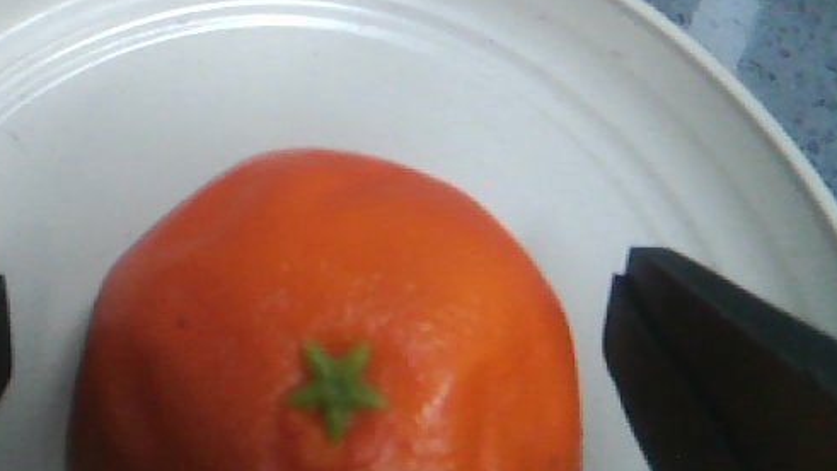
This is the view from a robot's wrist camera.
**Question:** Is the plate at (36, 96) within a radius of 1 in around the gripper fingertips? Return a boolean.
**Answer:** false

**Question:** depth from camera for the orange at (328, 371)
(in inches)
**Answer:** roughly 3.8 in

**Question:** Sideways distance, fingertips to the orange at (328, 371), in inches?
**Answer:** 0.1 in right

